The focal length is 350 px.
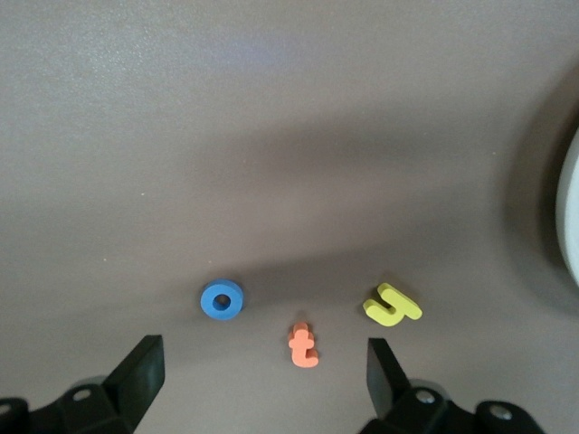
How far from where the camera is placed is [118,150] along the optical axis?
186 millimetres

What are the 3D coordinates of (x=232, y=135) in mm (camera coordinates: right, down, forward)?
(-32, -45, 188)

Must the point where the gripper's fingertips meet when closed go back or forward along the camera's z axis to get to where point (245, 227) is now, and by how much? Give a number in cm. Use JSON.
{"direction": "forward", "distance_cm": 4.1}

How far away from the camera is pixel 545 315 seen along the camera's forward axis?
0.787 feet

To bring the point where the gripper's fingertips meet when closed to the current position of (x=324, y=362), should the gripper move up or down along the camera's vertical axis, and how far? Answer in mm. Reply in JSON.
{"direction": "down", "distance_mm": 39}

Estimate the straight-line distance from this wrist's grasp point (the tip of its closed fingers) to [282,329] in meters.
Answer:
0.067

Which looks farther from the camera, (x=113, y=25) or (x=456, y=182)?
(x=456, y=182)

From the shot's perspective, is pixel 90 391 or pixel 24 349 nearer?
pixel 90 391

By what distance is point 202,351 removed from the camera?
9.06 inches

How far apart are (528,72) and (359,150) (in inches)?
3.92

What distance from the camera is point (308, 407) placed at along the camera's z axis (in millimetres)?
252

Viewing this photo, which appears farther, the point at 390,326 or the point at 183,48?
the point at 390,326

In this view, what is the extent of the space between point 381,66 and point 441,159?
6.3 centimetres

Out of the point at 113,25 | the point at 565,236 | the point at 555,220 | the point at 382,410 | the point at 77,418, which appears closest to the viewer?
the point at 77,418

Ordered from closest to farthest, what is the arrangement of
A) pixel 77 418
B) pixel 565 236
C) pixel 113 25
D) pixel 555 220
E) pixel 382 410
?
pixel 77 418 < pixel 382 410 < pixel 113 25 < pixel 565 236 < pixel 555 220

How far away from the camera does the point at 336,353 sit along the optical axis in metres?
0.239

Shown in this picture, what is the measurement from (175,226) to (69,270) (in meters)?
0.070

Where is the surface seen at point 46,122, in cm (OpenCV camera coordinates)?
(-12.7, -5.0, 17.9)

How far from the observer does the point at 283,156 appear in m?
0.194

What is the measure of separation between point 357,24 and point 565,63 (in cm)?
11.6

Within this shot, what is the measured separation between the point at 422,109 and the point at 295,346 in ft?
0.531

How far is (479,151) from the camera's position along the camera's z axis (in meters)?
0.200

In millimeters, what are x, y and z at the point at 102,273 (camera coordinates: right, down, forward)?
(-113, 33, 207)

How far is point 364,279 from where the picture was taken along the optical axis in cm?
22.2

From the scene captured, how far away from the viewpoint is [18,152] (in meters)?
0.182

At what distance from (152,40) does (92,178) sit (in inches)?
3.13

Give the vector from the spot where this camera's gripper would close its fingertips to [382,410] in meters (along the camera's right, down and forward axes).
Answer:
(0.043, 0.009, -0.040)
